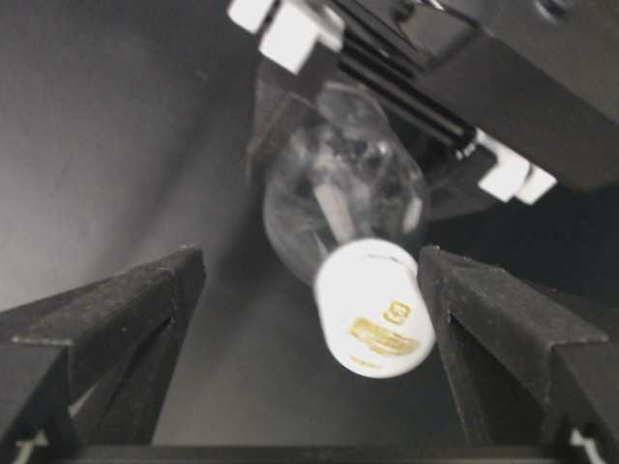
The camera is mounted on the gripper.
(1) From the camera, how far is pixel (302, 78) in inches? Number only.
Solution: 9.3
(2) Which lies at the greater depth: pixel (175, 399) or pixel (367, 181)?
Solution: pixel (175, 399)
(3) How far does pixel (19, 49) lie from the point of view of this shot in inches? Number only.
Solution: 12.5
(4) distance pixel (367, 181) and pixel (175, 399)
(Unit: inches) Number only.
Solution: 9.6
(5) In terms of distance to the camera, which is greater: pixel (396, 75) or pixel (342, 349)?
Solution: pixel (396, 75)
